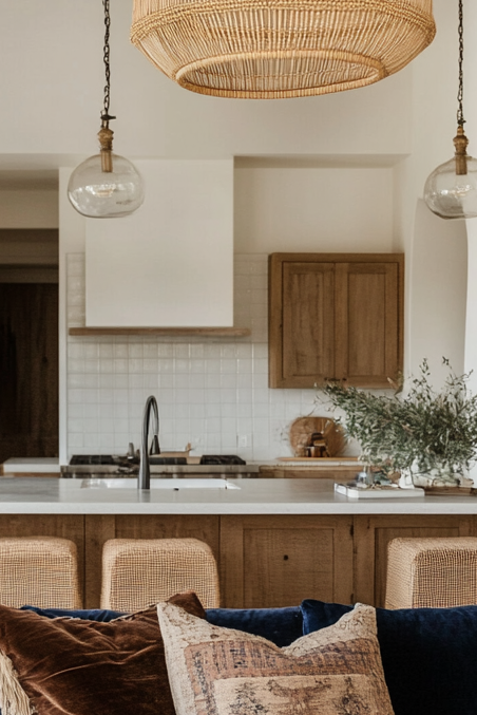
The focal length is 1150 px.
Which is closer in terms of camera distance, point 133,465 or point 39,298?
point 133,465

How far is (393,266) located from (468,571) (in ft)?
11.3

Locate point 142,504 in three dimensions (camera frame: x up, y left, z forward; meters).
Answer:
(-0.54, 0.35, 4.17)

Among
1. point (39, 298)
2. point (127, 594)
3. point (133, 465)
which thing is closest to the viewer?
point (127, 594)

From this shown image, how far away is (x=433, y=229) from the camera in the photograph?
7080 mm

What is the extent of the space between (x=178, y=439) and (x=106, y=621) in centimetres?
453

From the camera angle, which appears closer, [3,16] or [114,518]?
[114,518]

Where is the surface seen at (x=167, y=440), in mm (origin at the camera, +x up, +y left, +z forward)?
(-538, 460, 7377)

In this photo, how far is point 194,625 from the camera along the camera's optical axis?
263cm

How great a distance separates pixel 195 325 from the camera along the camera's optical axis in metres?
6.91

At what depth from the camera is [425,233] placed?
23.2ft

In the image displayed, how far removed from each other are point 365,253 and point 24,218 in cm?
258

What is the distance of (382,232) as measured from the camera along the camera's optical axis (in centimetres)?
753

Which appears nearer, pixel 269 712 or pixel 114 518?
pixel 269 712

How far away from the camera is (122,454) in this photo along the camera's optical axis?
23.8 feet

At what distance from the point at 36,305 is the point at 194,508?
289 inches

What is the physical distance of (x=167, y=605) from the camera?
271 cm

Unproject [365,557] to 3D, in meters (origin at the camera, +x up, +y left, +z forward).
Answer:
(-0.76, -0.48, 4.36)

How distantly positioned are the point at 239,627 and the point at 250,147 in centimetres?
465

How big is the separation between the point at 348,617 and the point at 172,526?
5.36ft

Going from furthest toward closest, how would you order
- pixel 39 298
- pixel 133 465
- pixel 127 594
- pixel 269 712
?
pixel 39 298
pixel 133 465
pixel 127 594
pixel 269 712

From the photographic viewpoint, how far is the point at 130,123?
274 inches

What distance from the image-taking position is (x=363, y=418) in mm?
4617
